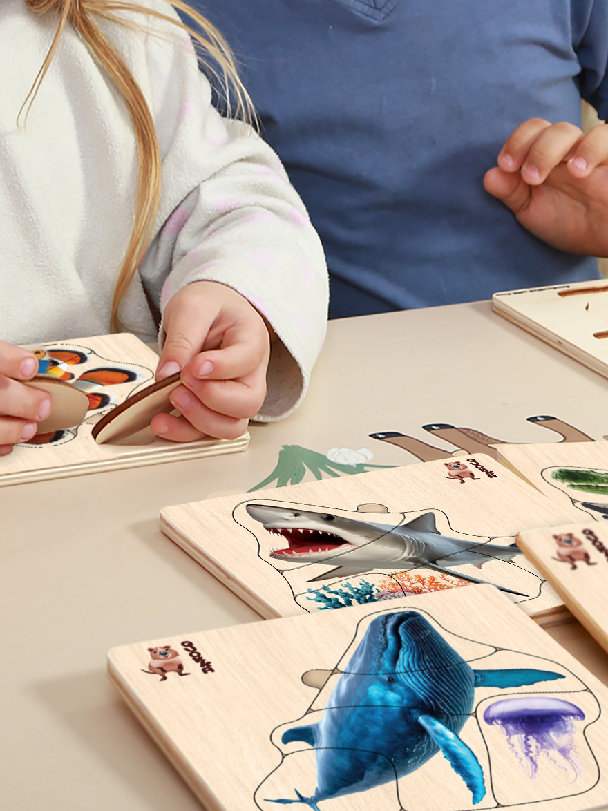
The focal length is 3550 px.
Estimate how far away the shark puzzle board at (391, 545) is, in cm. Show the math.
Edge pixels: (160, 520), (573, 517)
Physical span ~ 16.2 cm
Span in the image = sqrt((573 - 160)**2 + (520 - 517)**2) = 413 px
Distance = focal length * physical span / span in the image = 3550 * 16.2 / 413 = 139.2 cm
